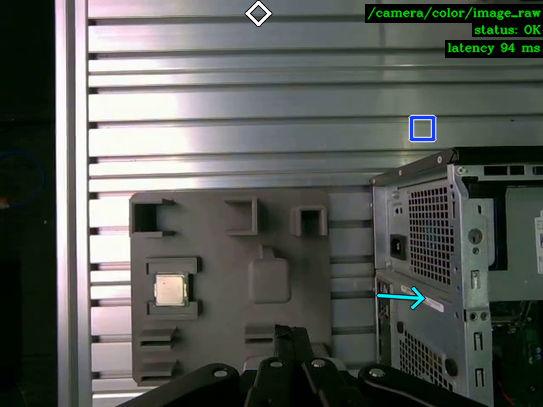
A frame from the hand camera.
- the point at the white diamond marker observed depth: 39 centimetres
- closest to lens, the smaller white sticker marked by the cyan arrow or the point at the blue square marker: the smaller white sticker marked by the cyan arrow
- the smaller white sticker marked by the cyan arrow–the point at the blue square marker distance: 22 centimetres
